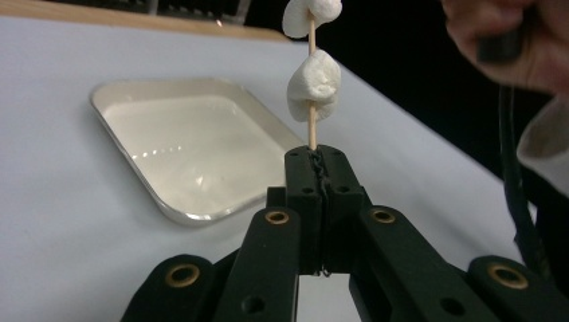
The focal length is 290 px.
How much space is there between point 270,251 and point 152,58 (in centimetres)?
32.8

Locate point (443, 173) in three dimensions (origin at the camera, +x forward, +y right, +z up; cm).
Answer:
(40.5, 22.2, -1.7)

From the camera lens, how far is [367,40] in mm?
904

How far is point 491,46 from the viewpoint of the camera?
7.56 inches

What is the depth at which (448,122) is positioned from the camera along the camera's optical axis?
772 millimetres

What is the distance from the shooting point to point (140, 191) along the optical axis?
0.631ft

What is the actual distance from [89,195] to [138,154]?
0.151ft

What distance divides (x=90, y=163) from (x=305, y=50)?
1.555 ft

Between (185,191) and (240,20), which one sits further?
(240,20)

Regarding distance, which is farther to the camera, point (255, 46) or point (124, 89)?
point (255, 46)

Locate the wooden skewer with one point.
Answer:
(310, 126)

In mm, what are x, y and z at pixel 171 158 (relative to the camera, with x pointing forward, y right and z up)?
(222, -87, 2)

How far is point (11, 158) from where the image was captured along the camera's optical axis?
174mm

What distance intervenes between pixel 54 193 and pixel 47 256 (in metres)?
0.04

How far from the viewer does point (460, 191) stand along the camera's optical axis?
0.39 m

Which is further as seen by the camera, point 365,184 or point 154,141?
point 365,184

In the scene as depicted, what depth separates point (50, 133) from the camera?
198mm

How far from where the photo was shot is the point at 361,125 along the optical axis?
1.364ft
